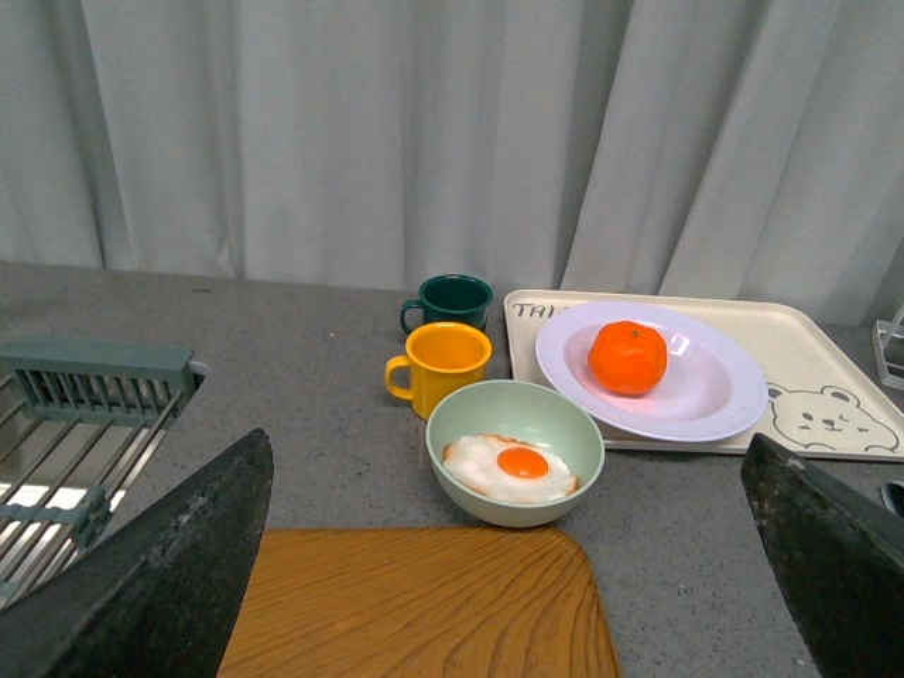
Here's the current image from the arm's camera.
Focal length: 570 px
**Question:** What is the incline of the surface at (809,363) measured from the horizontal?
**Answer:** About 2 degrees.

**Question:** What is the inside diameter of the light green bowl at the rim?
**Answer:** About 12 centimeters.

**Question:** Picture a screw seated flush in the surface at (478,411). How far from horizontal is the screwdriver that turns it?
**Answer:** About 26 degrees.

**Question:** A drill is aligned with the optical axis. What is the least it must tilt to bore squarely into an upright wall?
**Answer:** About 32 degrees.

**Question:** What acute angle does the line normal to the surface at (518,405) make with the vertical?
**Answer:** About 65 degrees.

